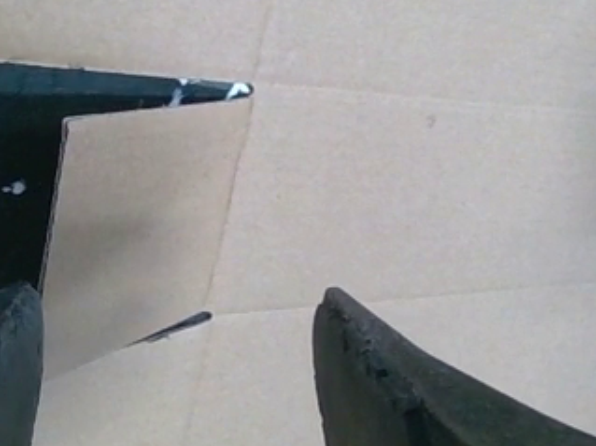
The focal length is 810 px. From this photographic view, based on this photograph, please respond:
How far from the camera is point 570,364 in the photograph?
316mm

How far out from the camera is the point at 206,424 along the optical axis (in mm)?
219

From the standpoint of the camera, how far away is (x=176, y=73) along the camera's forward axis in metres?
0.169

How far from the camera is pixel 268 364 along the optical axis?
0.223 m

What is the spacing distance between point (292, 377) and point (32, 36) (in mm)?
125

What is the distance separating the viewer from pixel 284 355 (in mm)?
225

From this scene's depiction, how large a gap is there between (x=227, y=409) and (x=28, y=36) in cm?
11.8

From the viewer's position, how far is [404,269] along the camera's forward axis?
0.783 ft

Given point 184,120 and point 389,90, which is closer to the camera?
point 184,120

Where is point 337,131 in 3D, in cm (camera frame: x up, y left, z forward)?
(2.3, -0.9, 20.1)

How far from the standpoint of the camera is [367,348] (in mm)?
108

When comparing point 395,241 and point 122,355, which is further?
point 395,241

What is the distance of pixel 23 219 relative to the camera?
162 mm

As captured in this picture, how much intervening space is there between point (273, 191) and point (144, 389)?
0.195 feet

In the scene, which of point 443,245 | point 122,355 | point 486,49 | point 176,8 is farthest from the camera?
point 443,245

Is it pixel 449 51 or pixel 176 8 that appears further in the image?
pixel 449 51

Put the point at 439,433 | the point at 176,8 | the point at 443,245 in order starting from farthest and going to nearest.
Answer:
the point at 443,245
the point at 176,8
the point at 439,433

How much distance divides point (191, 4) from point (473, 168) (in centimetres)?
10.6

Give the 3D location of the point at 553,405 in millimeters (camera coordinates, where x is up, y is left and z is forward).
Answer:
(-69, -95, 322)

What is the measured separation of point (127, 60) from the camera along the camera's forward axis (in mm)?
161

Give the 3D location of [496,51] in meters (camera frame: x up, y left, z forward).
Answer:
(0.046, -0.052, 0.222)

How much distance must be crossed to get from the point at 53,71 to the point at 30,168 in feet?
0.067

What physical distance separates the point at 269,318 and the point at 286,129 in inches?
2.08
